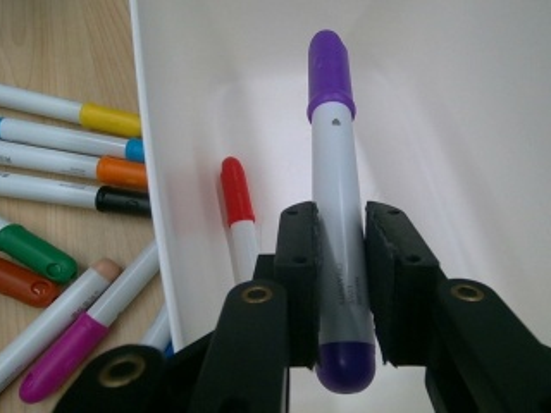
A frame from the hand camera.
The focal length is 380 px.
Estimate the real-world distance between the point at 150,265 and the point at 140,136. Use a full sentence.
The distance separating the point at 150,265 and the point at 140,136 is roughly 3.6 inches.
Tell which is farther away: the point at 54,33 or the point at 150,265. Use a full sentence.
From the camera's viewpoint, the farther of the point at 54,33 and the point at 150,265 is the point at 54,33.
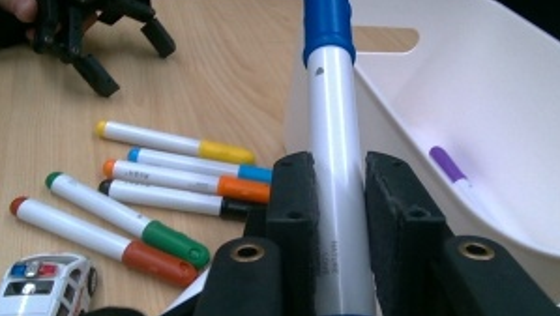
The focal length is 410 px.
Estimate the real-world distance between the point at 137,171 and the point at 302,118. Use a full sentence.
The distance separating the point at 137,171 and the point at 302,118 is roughly 5.1 inches.
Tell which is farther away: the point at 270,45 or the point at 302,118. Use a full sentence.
From the camera's viewpoint, the farther of the point at 270,45 and the point at 302,118 is the point at 270,45.
